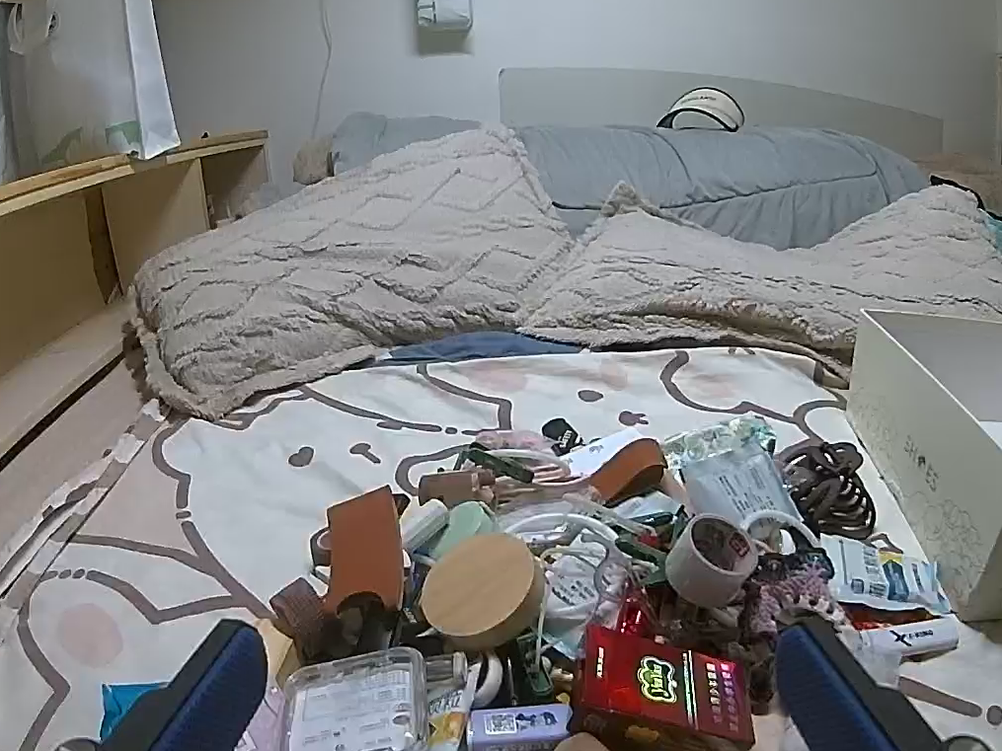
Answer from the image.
In real life, the one that is shorter in length out of the tape roll and the round wooden lid is the tape roll.
If the robot picked up the round wooden lid, it would carry it to the red carton seen at [666, 688] by moving it to the right in the frame.
The side of the image the round wooden lid must move toward to reach the tape roll is the right.
The vertical direction in the picture that takes the tape roll to the red carton seen at [666, 688] is down.
